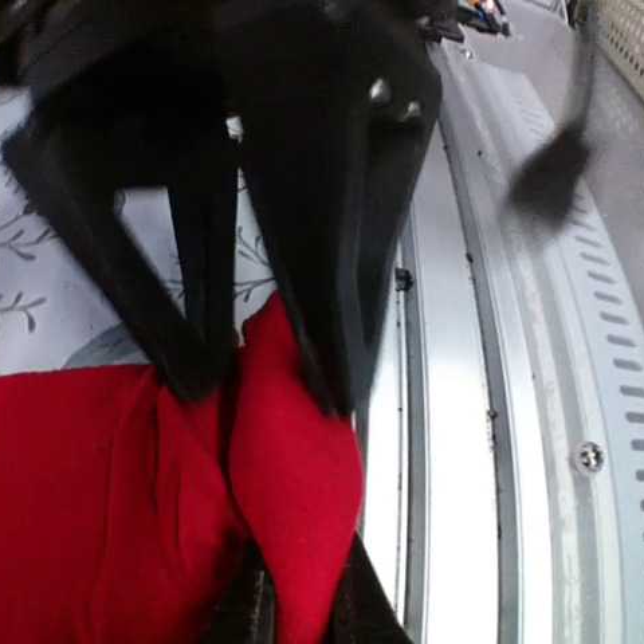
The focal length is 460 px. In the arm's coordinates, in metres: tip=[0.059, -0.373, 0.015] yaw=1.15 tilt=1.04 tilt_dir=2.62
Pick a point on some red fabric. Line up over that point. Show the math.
Red fabric: at (61, 509)
Spot straight below the gripper: (304, 547)
Gap right in the image ≈ -0.058 m
Gap up in the image ≈ 0.004 m
Image right, in the arm's axes = (cos(yaw), sin(yaw)) = (cos(1.15), sin(1.15)) = (0.408, 0.913)
Image up, in the arm's axes = (-sin(yaw), cos(yaw)) = (-0.913, 0.408)
Move = gap right × image right + gap up × image up = -0.058 × (0.408, 0.913) + 0.004 × (-0.913, 0.408) = (-0.027, -0.051) m
New position = tip + move = (0.059, -0.373) + (-0.027, -0.051) = (0.032, -0.424) m
Length of the move = √((-0.027)² + (-0.051)²) = 0.058 m
Lined up before the move (within 0.02 m)? 0.058 ≥ 0.02, so no
